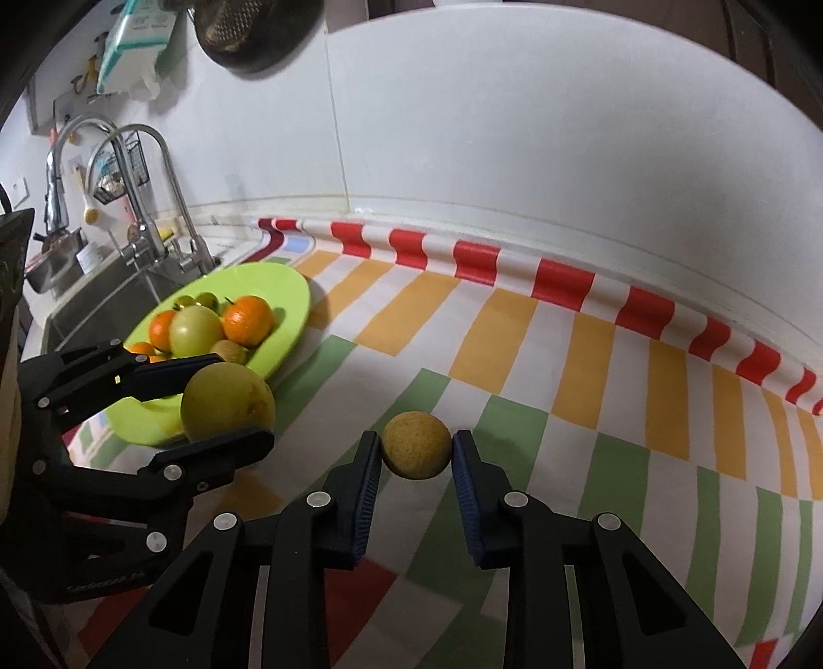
Prompt: The plate at x=287, y=299 doesn't move. Which direction in the frame, up or down, does the small round tan fruit at x=415, y=445 have to travel to reach it?
Response: Up

Prompt: For the plate at x=287, y=299 to end up at the small round tan fruit at x=415, y=445, does it shift right or left?
Response: Right

Prompt: Which direction, right or left, would a robot push the large fruit at x=226, y=401 to get it to the small round tan fruit at x=415, y=445?
Response: Right

Prompt: which direction in depth does the small round tan fruit at x=415, y=445 travel to get to the plate at x=287, y=299: farther from the camera or closer to it?
Response: Farther

Prompt: Is the small round tan fruit at x=415, y=445 wider than 3.7 centimetres across?
Response: No

